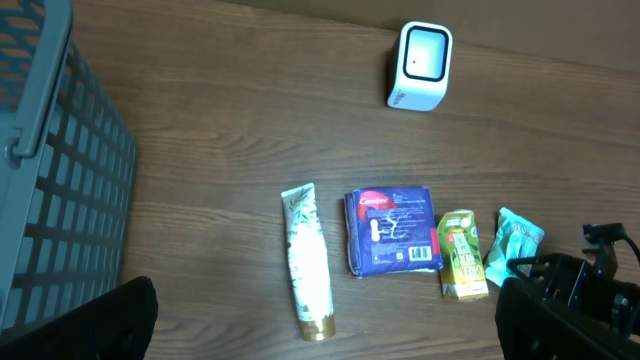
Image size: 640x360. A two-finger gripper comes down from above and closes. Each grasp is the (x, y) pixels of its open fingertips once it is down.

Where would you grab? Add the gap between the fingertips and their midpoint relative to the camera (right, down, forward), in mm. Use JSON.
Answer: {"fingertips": [[280, 263], [331, 255]], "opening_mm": 75, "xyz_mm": [-22, 113, 472]}

